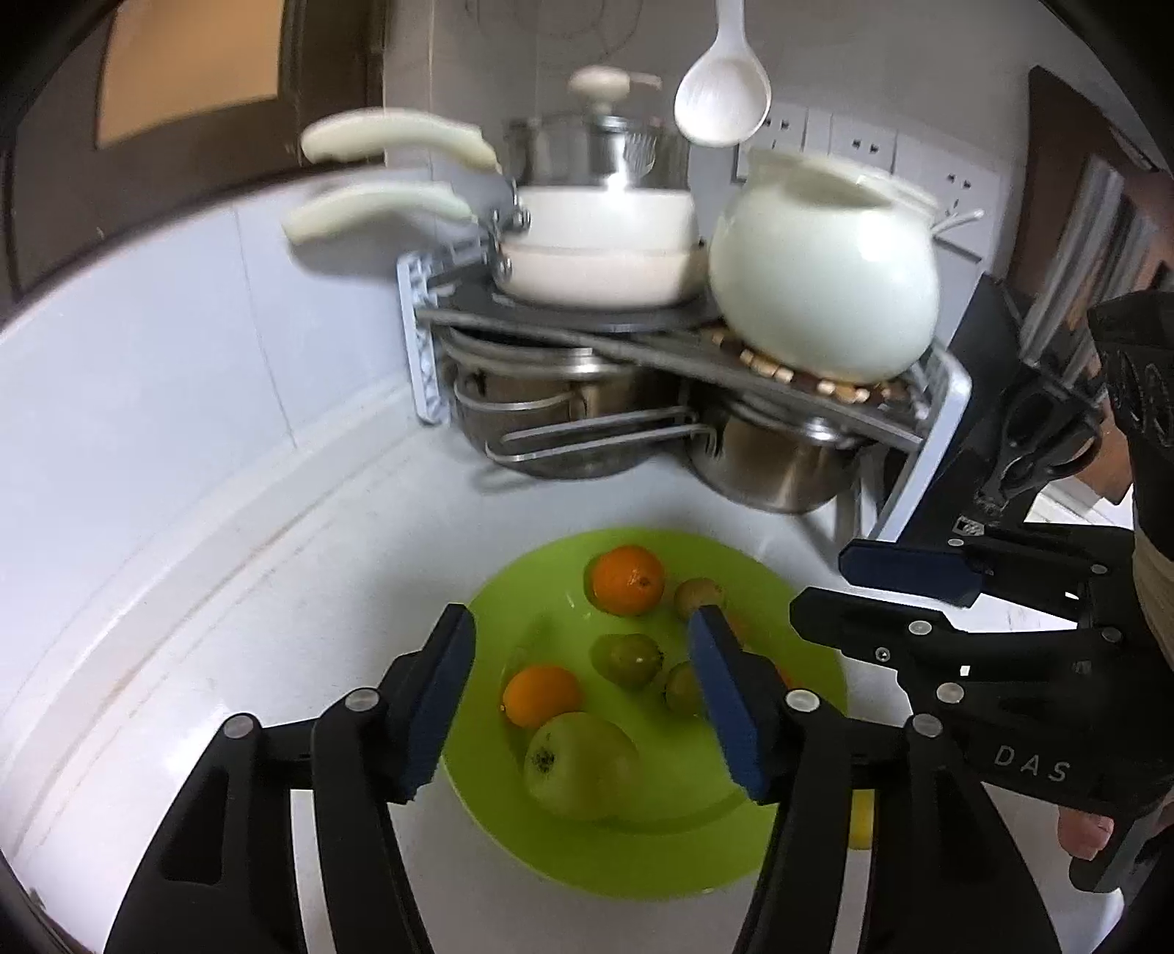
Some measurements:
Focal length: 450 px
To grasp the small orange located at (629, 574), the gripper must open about 1.7 in.
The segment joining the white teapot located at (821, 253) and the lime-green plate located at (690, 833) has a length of 11.3 in.
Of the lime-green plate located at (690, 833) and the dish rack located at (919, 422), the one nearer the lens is the lime-green plate.
